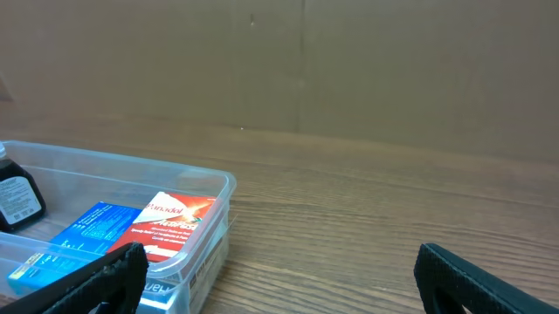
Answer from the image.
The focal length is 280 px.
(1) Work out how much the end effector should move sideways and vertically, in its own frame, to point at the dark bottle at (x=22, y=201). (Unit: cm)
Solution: Move the gripper 31.6 centimetres left and 12.5 centimetres down.
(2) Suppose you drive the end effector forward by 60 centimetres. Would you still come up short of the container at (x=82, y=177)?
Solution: No
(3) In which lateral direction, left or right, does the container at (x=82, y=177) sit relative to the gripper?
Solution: Left, I think.
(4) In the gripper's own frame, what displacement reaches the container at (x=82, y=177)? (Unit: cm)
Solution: In the end effector's own frame, reaching the container at (x=82, y=177) takes a move of 24.1 centimetres left, 9.7 centimetres down and 23.0 centimetres forward.
